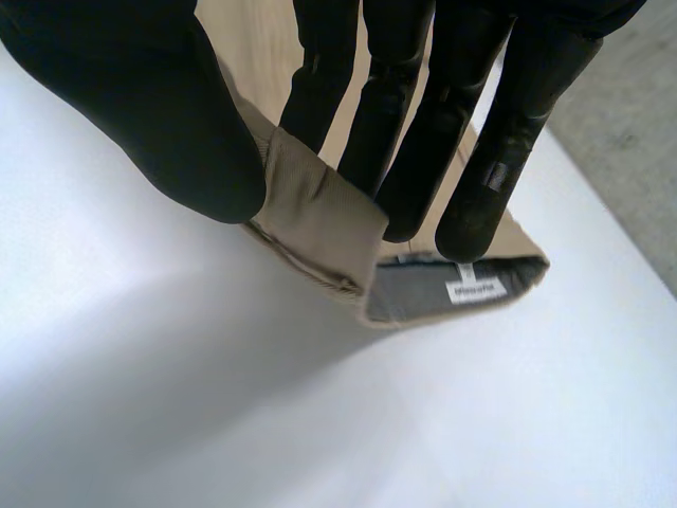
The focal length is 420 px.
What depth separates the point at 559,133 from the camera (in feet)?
2.150

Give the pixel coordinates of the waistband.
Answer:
(317, 216)

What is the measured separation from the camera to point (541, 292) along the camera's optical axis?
0.433 meters

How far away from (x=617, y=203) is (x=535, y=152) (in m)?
0.157

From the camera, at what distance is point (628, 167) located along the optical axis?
0.601 meters

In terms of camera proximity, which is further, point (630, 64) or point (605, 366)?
point (630, 64)

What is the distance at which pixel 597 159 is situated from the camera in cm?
62.7

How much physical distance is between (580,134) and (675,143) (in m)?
0.118

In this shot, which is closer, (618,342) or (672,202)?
(618,342)

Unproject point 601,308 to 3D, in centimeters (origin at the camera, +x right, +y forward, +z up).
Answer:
(31.3, 48.5, -6.8)

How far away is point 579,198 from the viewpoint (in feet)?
1.967

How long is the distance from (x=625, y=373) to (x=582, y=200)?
0.263 m

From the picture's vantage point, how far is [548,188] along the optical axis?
0.560 meters

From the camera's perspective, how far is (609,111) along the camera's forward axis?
1.968ft

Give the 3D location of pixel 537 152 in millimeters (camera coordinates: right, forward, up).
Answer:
(292, 596, 140)

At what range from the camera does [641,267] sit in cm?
59.5

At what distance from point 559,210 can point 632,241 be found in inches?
6.74
